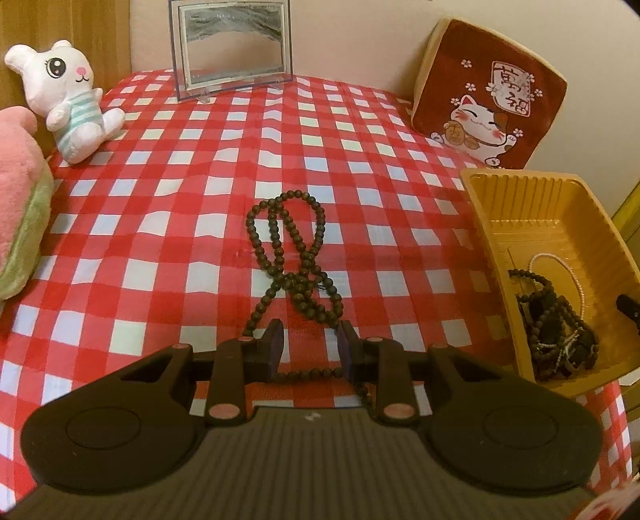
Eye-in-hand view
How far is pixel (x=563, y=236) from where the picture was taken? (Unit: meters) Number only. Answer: 0.319
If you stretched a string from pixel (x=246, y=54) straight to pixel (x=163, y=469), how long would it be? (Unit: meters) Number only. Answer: 0.528
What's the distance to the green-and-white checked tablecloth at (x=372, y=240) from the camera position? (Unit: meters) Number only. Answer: Not in frame.
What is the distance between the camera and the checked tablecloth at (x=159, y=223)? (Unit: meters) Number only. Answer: 0.247
